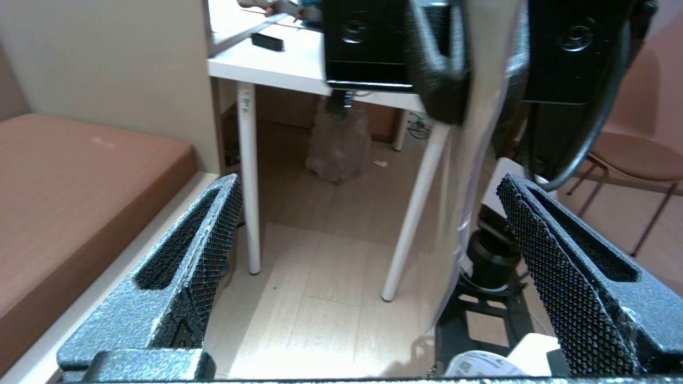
The camera is separated from point (642, 191) by 2.115 meters.
From where the picture was taken, point (384, 327) is about 1.100 meters away.
In the real scene, point (238, 300) and point (384, 327) are separated by 0.469 meters, point to point.
Point (284, 98) lies at roughly 1.889 meters from the camera.
The estimated distance from point (129, 250) to point (550, 278) is 0.738 meters.
In this photo, of point (665, 175) and point (238, 300), the more distant one is point (665, 175).
